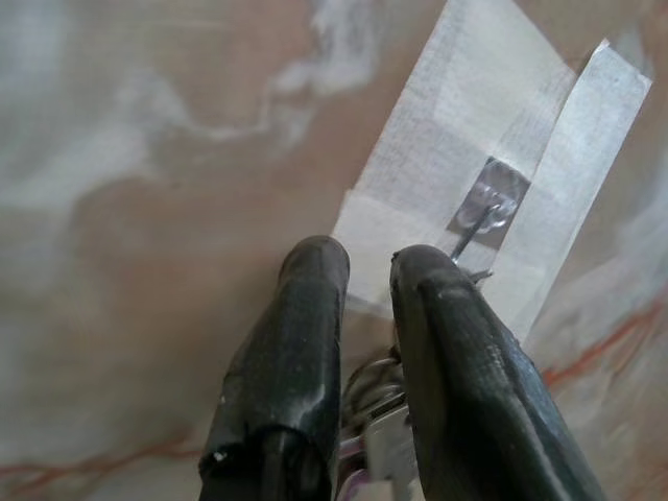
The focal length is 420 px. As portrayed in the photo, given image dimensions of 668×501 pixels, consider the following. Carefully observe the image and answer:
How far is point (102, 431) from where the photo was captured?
0.105m

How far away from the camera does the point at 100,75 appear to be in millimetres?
84

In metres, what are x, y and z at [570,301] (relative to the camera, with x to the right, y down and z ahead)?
(0.098, 0.022, 0.169)

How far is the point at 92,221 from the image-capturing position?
92 millimetres

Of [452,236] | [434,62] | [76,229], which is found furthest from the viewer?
[452,236]

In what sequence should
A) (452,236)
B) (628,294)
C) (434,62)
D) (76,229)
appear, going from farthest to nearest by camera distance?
(628,294) → (452,236) → (434,62) → (76,229)

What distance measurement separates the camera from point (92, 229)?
93 millimetres

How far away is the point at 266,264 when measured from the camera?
0.111 metres

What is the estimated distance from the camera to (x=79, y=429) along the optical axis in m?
0.103

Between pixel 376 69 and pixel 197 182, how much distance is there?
0.175 feet

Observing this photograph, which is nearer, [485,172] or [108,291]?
[108,291]

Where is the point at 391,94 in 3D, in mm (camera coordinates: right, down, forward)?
(17, -40, 112)

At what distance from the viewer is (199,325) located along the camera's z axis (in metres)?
0.107

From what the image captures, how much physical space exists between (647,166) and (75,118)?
0.622 feet

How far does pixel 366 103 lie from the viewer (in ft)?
0.361

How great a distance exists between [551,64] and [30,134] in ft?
0.456

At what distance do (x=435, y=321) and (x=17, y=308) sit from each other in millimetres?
88

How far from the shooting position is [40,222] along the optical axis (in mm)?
88

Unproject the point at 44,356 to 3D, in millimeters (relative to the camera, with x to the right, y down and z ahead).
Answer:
(-65, 25, 96)

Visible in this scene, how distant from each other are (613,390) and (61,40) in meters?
0.266

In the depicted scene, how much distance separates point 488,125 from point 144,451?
13.3cm

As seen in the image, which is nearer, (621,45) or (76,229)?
(76,229)

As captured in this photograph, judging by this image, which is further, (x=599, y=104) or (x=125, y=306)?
(x=599, y=104)
